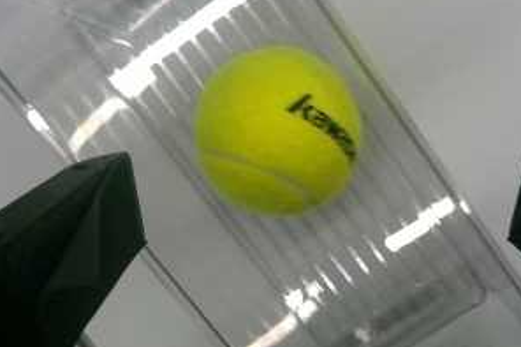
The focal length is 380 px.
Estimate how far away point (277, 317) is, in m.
0.21
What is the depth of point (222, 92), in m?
0.13
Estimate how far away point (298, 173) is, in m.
0.13
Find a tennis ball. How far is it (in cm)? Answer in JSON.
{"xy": [277, 113], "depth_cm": 12.2}
